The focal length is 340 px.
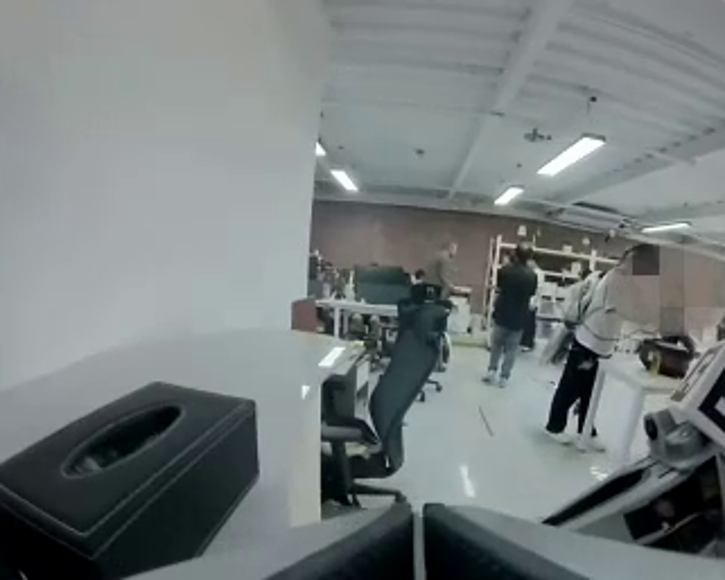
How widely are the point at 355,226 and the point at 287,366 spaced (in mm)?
4073

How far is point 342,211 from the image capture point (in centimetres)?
468.5

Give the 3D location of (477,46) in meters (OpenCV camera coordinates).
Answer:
(0.730, -1.705, 2.060)

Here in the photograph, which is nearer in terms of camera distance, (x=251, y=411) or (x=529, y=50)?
(x=251, y=411)

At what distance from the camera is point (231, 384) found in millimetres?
593

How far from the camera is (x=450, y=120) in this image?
326.1cm

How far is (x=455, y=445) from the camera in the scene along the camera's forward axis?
2.301m

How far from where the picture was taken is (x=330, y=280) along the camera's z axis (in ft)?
13.685

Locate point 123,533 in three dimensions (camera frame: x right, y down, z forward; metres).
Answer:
(-0.136, 0.126, 0.141)

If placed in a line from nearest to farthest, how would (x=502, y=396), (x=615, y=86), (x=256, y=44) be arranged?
(x=256, y=44) → (x=615, y=86) → (x=502, y=396)

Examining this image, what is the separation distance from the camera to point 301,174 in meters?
1.953

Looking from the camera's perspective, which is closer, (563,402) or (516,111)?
(563,402)

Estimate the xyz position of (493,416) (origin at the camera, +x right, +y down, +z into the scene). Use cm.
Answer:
(117.4, 113.3, 278.5)

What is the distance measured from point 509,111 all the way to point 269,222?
8.272 feet

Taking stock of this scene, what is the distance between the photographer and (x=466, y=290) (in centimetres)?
448.4

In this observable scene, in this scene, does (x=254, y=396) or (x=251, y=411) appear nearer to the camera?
(x=251, y=411)

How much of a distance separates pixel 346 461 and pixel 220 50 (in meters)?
1.513

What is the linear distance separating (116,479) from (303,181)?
1.985 m

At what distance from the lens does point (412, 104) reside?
2940 millimetres

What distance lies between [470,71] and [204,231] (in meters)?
2.364

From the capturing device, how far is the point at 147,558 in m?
0.155

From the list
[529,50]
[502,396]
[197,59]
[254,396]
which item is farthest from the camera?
[502,396]

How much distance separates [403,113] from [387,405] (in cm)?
289.5
